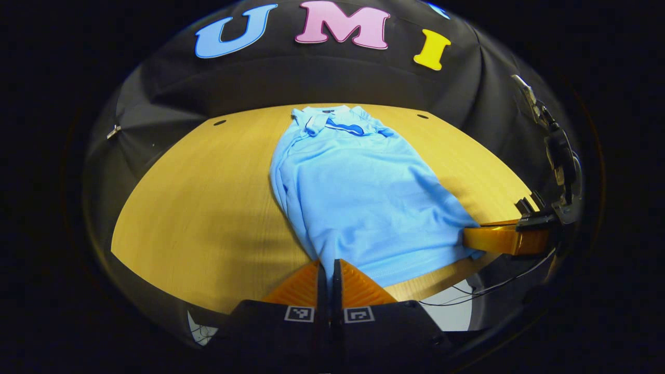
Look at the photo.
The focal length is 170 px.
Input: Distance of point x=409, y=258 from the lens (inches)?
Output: 5.5
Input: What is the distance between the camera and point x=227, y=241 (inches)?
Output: 5.9
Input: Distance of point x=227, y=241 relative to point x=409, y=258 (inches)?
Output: 7.6
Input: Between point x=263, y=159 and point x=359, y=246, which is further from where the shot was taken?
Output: point x=263, y=159
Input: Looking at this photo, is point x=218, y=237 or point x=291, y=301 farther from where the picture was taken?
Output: point x=218, y=237
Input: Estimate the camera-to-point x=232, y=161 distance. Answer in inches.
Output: 10.5
